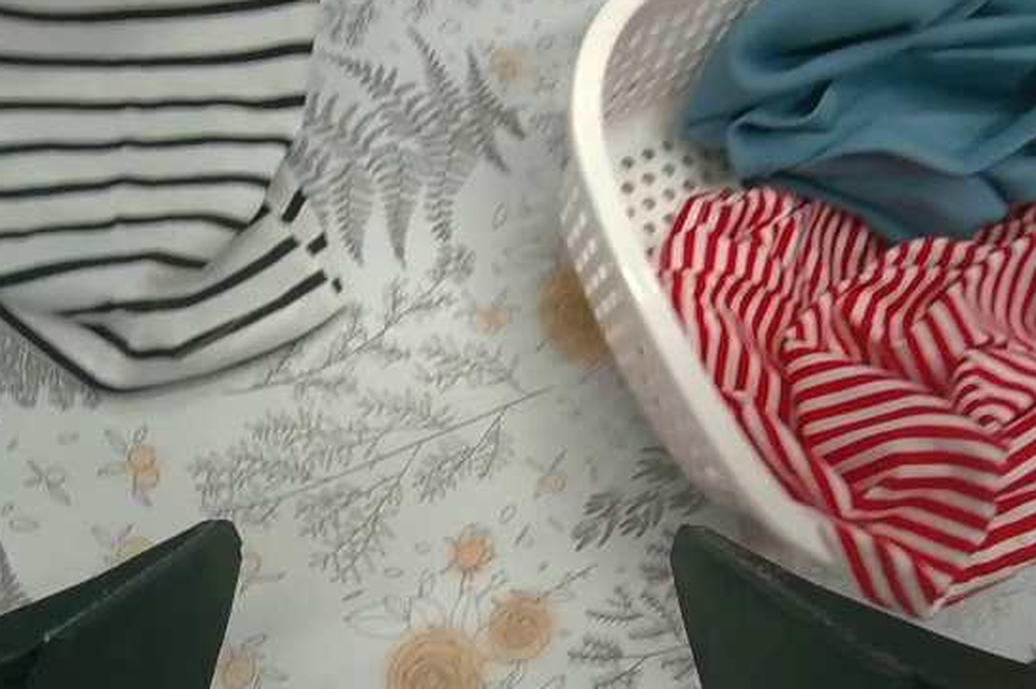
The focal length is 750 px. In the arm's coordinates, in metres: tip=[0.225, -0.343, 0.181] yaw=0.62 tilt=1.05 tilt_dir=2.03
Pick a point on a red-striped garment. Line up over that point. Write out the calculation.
Red-striped garment: pixel (960, 389)
Where the gripper would land: (351, 554)
Offset right in the image ≈ 0.219 m
Offset up in the image ≈ 0.064 m
Image right, in the arm's axes = (cos(yaw), sin(yaw)) = (cos(0.62), sin(0.62)) = (0.814, 0.581)
Image up, in the arm's axes = (-sin(yaw), cos(yaw)) = (-0.581, 0.814)
Move = offset right * image right + offset up * image up = 0.219 * (0.814, 0.581) + 0.064 * (-0.581, 0.814) = (0.141, 0.179) m
New position = tip + move = (0.225, -0.343) + (0.141, 0.179) = (0.366, -0.164) m
Length of the move = sqrt(0.141^2 + 0.179^2) = 0.228 m
Already lined up (within 0.02 m)? 0.228 >= 0.02, so no
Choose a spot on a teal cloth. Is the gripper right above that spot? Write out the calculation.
Teal cloth: pixel (922, 111)
Where the gripper would land: (351, 554)
Offset right in the image ≈ 0.237 m
Offset up in the image ≈ 0.196 m
Image right, in the arm's axes = (cos(yaw), sin(yaw)) = (cos(0.62), sin(0.62)) = (0.814, 0.581)
Image up, in the arm's axes = (-sin(yaw), cos(yaw)) = (-0.581, 0.814)
Move = offset right * image right + offset up * image up = 0.237 * (0.814, 0.581) + 0.196 * (-0.581, 0.814) = (0.079, 0.297) m
New position = tip + move = (0.225, -0.343) + (0.079, 0.297) = (0.304, -0.046) m
Length of the move = sqrt(0.079^2 + 0.297^2) = 0.307 m
Lined up (within 0.02 m)? 0.307 >= 0.02, so no
